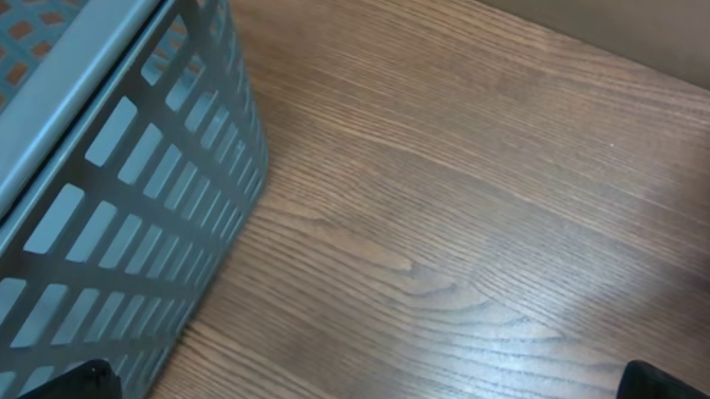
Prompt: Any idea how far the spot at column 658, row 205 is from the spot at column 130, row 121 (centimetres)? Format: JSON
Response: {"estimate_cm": 40.0}

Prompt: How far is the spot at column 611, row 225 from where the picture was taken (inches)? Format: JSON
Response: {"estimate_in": 15.1}

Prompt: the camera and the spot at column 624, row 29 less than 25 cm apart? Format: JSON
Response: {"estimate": false}

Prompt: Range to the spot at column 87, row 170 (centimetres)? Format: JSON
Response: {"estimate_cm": 16.2}

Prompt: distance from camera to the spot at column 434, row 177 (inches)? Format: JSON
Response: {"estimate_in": 16.0}

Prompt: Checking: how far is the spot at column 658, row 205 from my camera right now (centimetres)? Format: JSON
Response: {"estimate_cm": 38.6}

